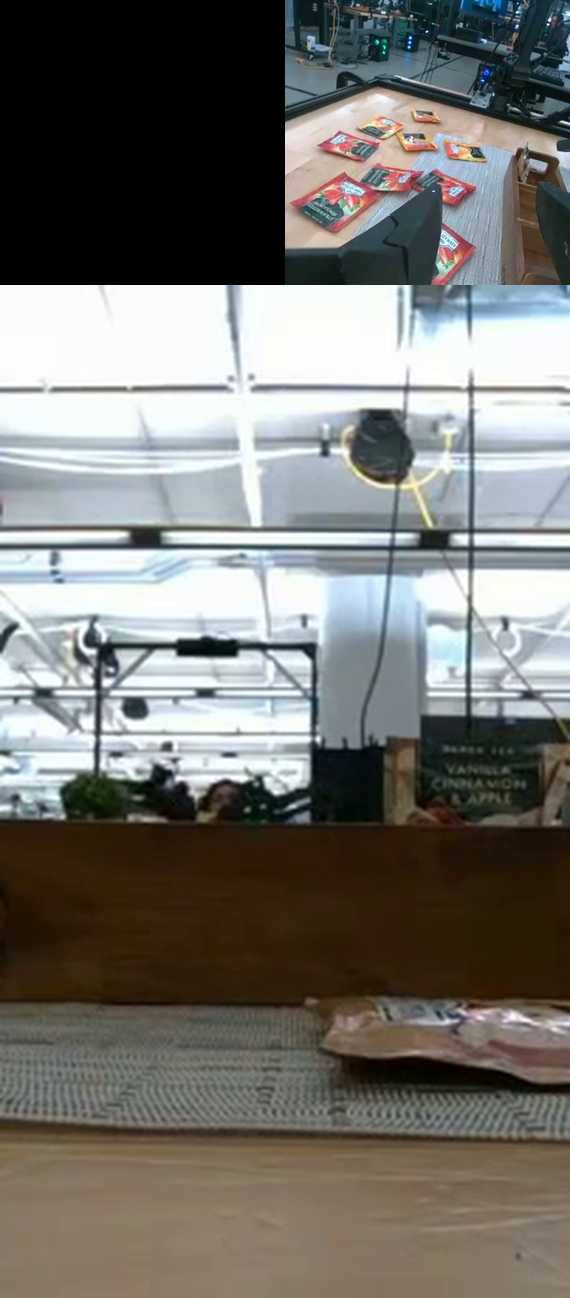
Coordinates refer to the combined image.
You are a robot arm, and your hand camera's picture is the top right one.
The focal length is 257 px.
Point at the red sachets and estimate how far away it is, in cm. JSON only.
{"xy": [339, 199], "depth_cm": 30.1}
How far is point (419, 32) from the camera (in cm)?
441.0
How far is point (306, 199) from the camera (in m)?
0.290
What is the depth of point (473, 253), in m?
0.282
